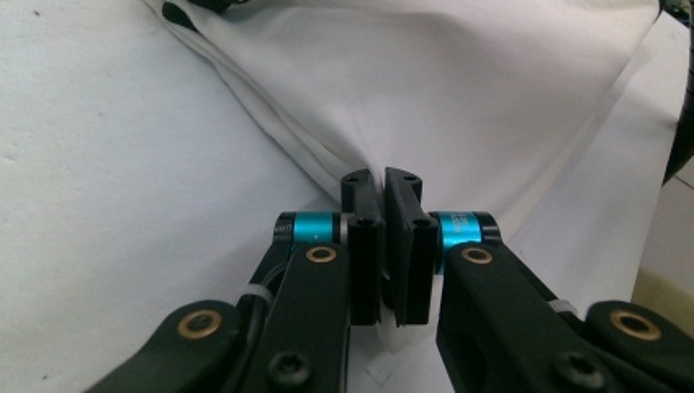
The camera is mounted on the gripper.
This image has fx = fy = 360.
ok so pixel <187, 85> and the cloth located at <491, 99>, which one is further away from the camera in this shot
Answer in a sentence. In this photo, of pixel <187, 85> and the cloth located at <491, 99>, the more distant one is the cloth located at <491, 99>.
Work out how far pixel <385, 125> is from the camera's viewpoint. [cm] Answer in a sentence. Looking through the camera, pixel <385, 125> is about 12.8 cm away.
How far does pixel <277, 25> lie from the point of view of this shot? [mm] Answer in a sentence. In this image, the depth of pixel <277, 25> is roughly 138 mm.
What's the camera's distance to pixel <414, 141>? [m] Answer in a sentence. Pixel <414, 141> lies at roughly 0.129 m from the camera.
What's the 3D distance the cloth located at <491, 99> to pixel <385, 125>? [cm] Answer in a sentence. Between the cloth located at <491, 99> and pixel <385, 125>, the distance is 6.7 cm.
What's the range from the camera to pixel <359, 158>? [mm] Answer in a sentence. The camera sees pixel <359, 158> at a depth of 106 mm.
